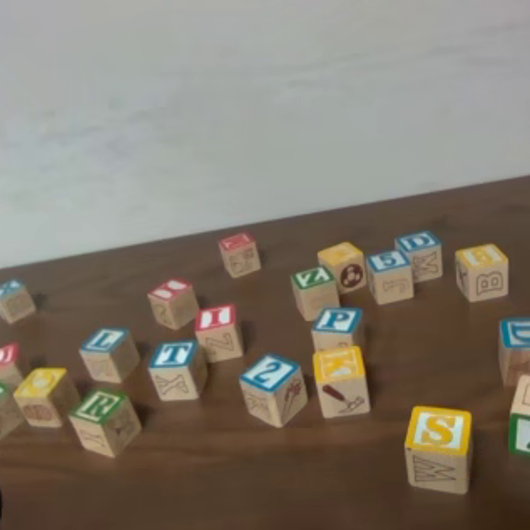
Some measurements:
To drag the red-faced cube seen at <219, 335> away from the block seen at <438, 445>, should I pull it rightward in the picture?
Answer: no
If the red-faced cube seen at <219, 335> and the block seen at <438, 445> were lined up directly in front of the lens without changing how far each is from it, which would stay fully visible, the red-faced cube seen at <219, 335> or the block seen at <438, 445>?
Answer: the block
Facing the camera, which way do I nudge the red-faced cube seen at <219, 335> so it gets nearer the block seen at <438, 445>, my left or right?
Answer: left
